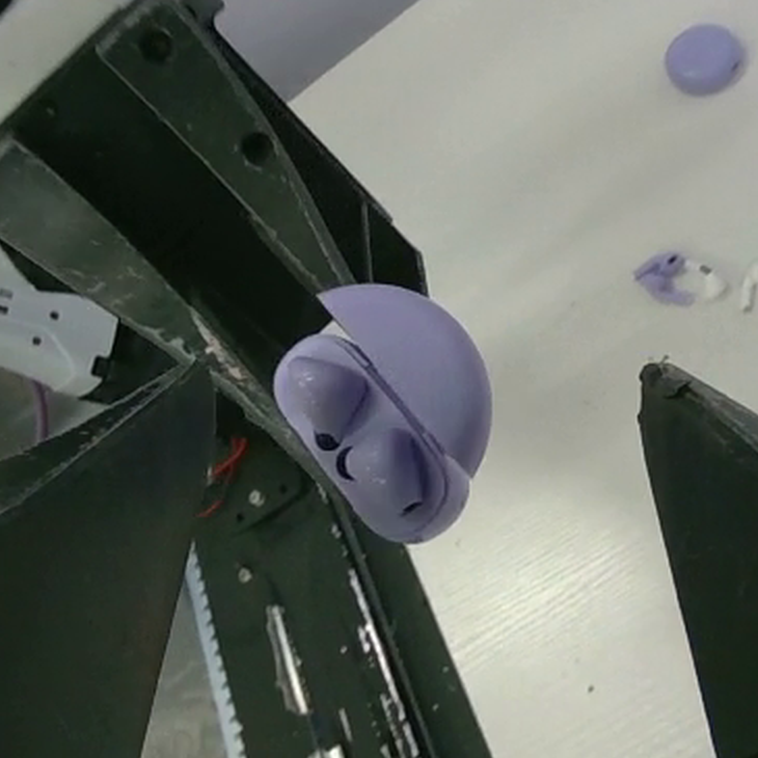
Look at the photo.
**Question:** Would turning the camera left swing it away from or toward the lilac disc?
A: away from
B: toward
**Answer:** A

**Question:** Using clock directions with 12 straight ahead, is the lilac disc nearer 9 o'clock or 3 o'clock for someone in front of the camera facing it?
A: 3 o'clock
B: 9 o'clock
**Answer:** B

